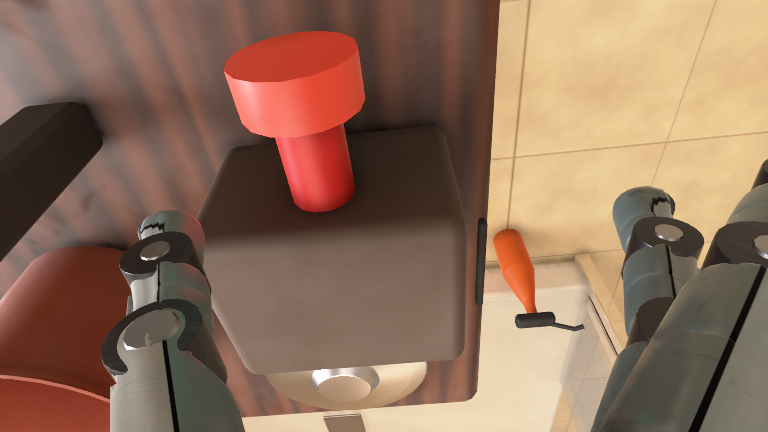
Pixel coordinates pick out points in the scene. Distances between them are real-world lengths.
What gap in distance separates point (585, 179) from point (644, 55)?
1.155ft

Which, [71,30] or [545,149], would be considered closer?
[71,30]

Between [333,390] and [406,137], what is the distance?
0.244 m

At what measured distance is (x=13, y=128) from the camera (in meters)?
0.204

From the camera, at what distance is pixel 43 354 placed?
0.228 m

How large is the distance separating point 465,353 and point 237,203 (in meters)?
0.258

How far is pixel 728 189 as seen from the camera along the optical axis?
1.288 meters

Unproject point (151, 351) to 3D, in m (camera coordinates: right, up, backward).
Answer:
(-0.041, -0.024, -0.078)

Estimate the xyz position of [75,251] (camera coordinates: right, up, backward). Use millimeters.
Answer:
(-195, -22, -281)

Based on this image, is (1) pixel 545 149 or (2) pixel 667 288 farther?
(1) pixel 545 149

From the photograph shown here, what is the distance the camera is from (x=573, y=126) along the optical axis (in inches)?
45.08

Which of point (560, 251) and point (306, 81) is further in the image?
point (560, 251)

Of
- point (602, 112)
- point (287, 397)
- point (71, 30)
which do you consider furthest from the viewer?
point (602, 112)

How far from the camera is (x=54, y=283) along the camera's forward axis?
261 millimetres

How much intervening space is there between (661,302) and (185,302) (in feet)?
0.296

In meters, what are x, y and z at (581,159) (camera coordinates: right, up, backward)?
(0.538, 0.154, -1.211)

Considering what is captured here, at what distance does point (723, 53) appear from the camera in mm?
1031

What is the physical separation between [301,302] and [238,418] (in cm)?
12.7

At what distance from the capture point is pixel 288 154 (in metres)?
0.172

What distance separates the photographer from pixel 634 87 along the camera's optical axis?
1080 mm

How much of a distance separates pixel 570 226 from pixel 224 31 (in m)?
1.336

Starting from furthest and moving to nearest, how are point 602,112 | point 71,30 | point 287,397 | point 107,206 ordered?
point 602,112, point 287,397, point 107,206, point 71,30

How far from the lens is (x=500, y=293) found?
138.3 centimetres
